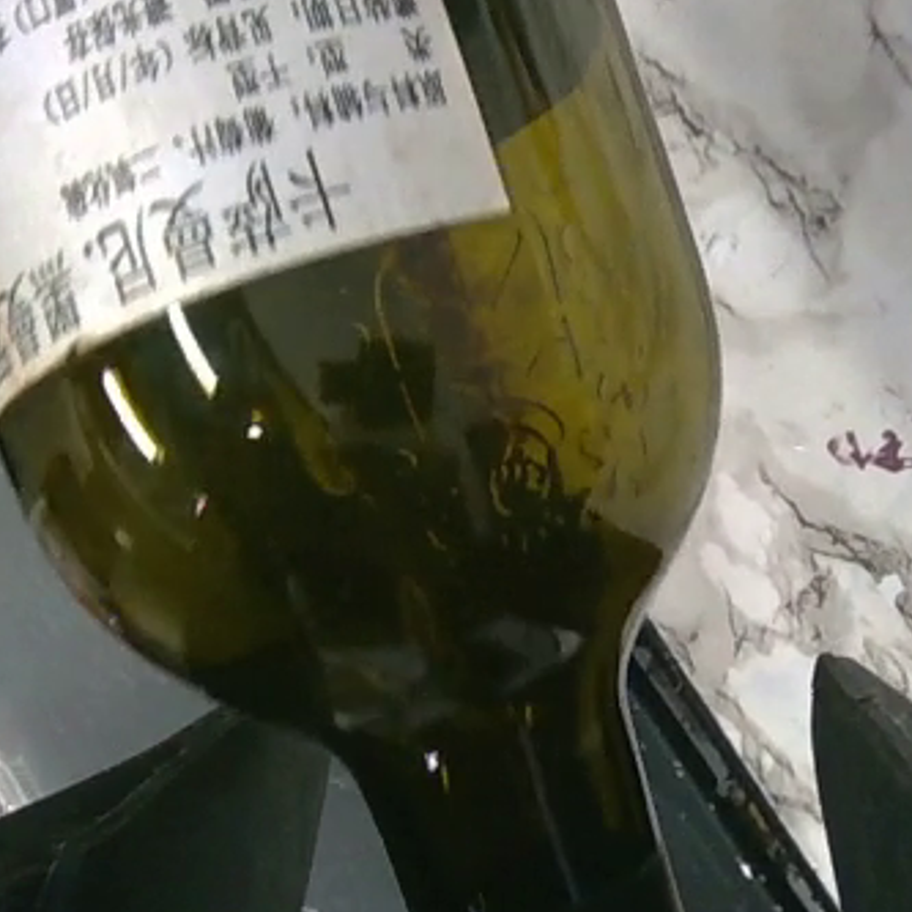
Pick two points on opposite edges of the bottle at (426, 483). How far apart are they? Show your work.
Physical size ≈ 6.2 cm
Opposite edges: (82, 596), (719, 388)
Size in pixels = √((719 - 82)² + (596 - 388)²) = 670 px
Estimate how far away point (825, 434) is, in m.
0.264
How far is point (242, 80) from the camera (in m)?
0.078
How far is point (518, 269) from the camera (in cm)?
8.8
